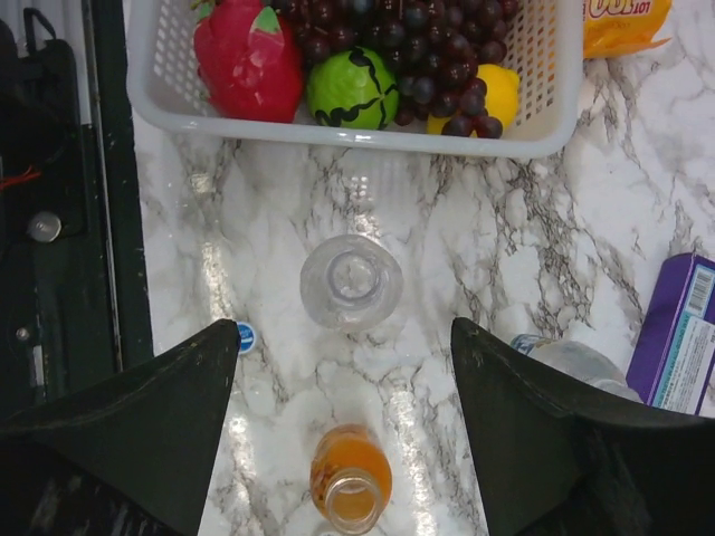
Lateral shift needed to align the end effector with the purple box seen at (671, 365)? 285 millimeters right
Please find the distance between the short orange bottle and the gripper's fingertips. 196 millimeters
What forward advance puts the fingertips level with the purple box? 101 millimeters
